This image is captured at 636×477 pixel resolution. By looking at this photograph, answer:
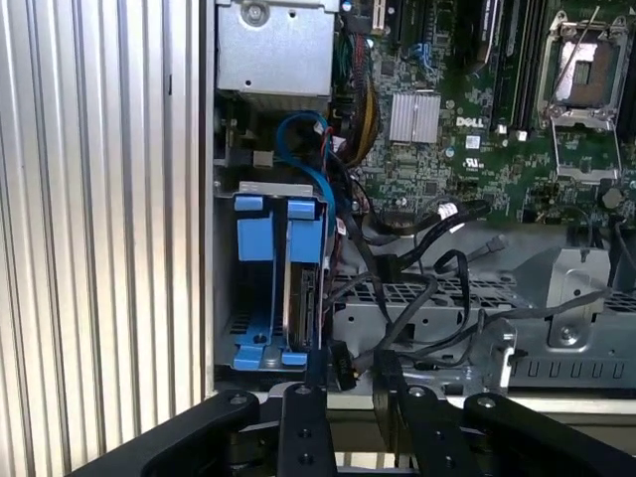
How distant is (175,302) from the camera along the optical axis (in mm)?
414

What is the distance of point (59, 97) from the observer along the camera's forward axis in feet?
1.207

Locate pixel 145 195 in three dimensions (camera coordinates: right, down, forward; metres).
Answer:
(-0.173, -0.048, 0.390)

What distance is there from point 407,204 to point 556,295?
0.484 ft

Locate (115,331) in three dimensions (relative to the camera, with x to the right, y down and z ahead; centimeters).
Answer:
(-21.7, 9.4, 41.6)

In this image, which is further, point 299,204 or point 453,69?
point 453,69

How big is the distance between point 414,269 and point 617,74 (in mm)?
260

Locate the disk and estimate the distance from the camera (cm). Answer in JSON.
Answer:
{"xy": [299, 298], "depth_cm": 25.6}

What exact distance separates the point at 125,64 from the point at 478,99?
0.331 m

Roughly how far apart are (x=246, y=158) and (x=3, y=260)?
0.321 m

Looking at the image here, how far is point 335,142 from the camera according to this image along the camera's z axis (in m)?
0.322

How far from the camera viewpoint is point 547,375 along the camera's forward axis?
1.090 ft

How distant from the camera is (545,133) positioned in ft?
1.213

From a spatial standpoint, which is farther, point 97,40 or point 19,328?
point 19,328

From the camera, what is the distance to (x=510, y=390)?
338 mm

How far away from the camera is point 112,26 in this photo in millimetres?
359

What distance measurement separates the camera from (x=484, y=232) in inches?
15.57

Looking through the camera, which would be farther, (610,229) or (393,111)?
(610,229)
